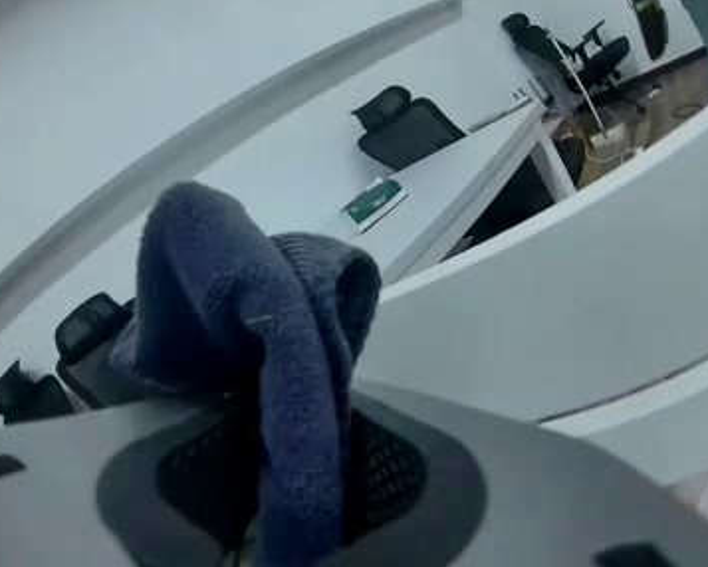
Which has the lower depth value, the spot at pixel (x=240, y=191) or the spot at pixel (x=409, y=221)?
Should be the spot at pixel (x=409, y=221).
Which has the lower depth value, the spot at pixel (x=284, y=60) or the spot at pixel (x=359, y=44)?
Should be the spot at pixel (x=284, y=60).
Which has the lower depth value, the spot at pixel (x=413, y=84) or the spot at pixel (x=262, y=209)?
Should be the spot at pixel (x=262, y=209).
If I drew a straight line from the spot at pixel (x=413, y=84) to the spot at pixel (x=240, y=191), how long would it be?
Best guess: 1.20 meters.
Roughly how far is the spot at pixel (x=409, y=221) from the spot at pixel (x=262, y=209) in the actual scene?
0.92 meters
